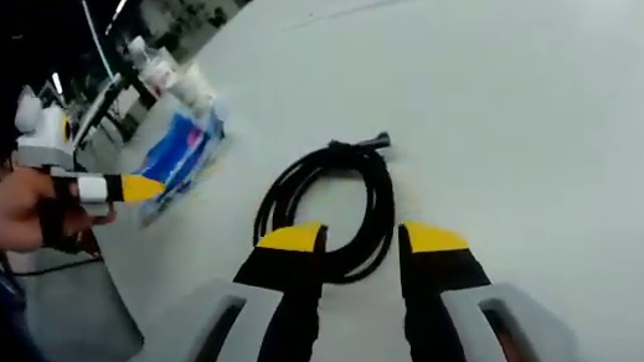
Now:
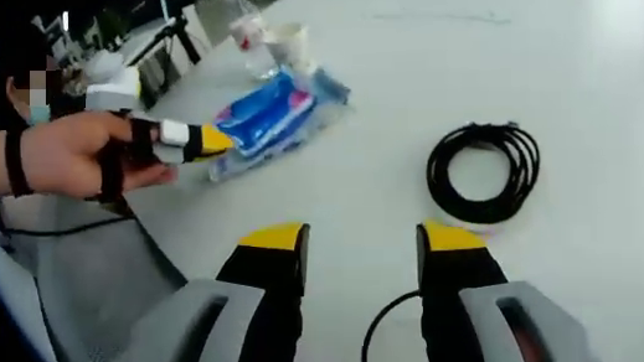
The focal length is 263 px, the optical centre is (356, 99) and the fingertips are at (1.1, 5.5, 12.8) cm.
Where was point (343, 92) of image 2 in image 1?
[219, 125]
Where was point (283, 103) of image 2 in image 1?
[182, 144]
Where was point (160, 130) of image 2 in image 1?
[78, 186]
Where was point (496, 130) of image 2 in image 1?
[352, 153]
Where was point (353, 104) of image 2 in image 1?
[235, 134]
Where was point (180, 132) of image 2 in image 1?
[95, 185]
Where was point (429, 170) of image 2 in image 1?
[265, 213]
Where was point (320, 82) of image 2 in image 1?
[211, 116]
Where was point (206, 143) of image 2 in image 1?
[127, 189]
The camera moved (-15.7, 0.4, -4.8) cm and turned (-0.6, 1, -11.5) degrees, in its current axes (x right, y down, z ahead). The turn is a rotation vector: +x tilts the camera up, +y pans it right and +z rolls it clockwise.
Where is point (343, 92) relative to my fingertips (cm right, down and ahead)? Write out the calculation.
In image 1: (219, 125)
Lens distortion: too large to triangulate
Depth ≈ 33.0 cm
Right of the camera = (x - centre x) * depth / focal length = (343 - 356) * 33.0 / 263 = -1.6 cm
Down from the camera = (y - centre y) * depth / focal length = (92 - 99) * 33.0 / 263 = -0.9 cm
Offset = (right, down, depth) - fingertips = (-1.6, -0.9, 33.0) - (1.1, 5.5, 12.8) = (-2.7, -6.4, 20.2) cm
Between the fingers? no
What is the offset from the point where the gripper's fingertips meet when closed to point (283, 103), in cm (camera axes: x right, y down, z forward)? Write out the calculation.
In image 1: (182, 144)
Lens distortion: too large to triangulate
Depth ≈ 35.4 cm
Right of the camera ≈ -10.0 cm
Down from the camera ≈ 0.5 cm
Offset = (right, down, depth) - fingertips = (-10.0, 0.5, 35.4) - (1.1, 5.5, 12.8) = (-11.1, -5.0, 22.6) cm
Between the fingers? no
